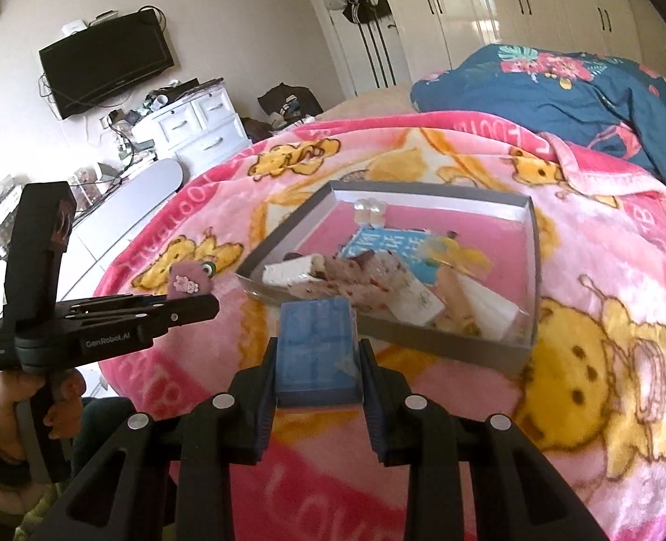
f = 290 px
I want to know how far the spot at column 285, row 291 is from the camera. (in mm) Looks like 276mm.
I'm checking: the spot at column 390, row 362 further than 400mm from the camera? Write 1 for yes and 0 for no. 0
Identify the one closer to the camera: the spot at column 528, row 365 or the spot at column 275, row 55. It's the spot at column 528, row 365.
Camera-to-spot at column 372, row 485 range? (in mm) Looks like 156mm.
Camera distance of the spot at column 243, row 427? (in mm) It's 67mm away.
